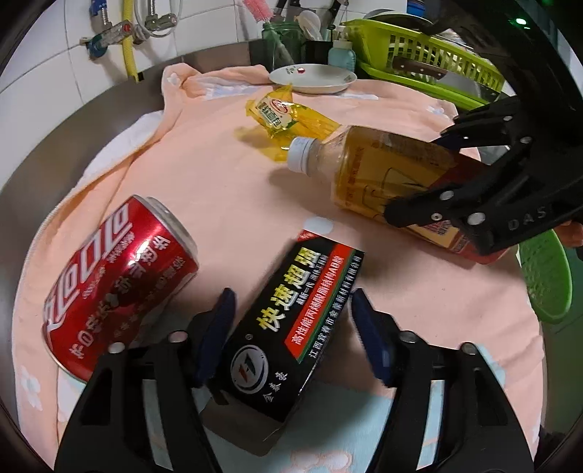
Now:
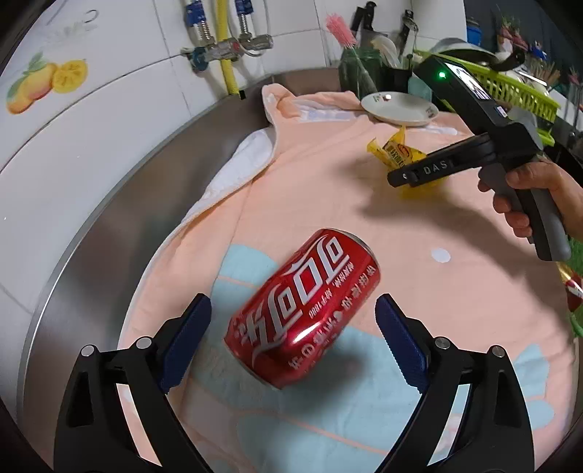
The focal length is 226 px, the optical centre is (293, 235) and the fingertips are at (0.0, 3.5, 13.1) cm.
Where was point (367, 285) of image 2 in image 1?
[156, 262]
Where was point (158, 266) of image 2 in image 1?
[36, 255]
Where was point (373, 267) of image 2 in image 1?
[166, 238]
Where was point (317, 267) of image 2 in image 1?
[101, 239]
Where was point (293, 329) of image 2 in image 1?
[70, 309]
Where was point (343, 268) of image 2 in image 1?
[121, 240]
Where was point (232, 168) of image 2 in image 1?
[109, 150]
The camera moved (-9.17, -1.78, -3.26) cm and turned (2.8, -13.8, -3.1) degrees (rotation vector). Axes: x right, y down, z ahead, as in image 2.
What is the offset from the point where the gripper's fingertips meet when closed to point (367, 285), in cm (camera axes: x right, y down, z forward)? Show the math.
Match in image 1: (156, 262)
Lens distortion: too large to triangulate
Depth ≈ 14.0 cm
Right of the camera ≈ 4.9 cm
Down from the camera ≈ 3.3 cm
Offset = (right, down, depth) - fingertips = (4.9, 3.3, 14.0) - (0.0, 3.5, 13.1) = (4.9, -0.2, 0.9) cm
Would closing now pinch that exact spot? maybe
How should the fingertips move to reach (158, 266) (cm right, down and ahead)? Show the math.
Match in image 1: (36, 255)
Lens distortion: too large to triangulate
Depth ≈ 19.5 cm
Right of the camera ≈ -13.5 cm
Down from the camera ≈ 3.1 cm
Offset = (right, down, depth) - fingertips = (-13.5, 3.1, 19.5) - (0.0, 3.5, 13.1) = (-13.5, -0.4, 6.4) cm
Would closing now pinch that exact spot? no
